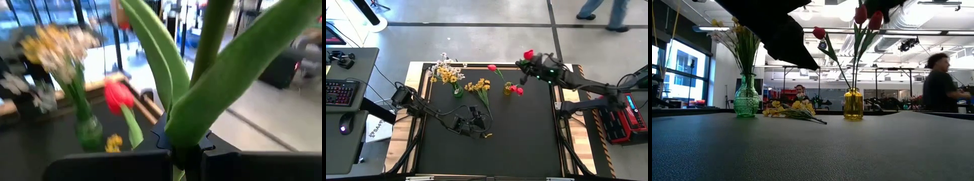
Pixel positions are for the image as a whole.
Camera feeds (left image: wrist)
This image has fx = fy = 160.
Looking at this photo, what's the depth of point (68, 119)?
0.595 meters

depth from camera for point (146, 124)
0.593 meters

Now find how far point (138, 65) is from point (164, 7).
1.174 meters

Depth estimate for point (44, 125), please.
0.565 meters

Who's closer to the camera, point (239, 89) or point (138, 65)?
Point (239, 89)

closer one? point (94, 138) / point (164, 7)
Point (94, 138)

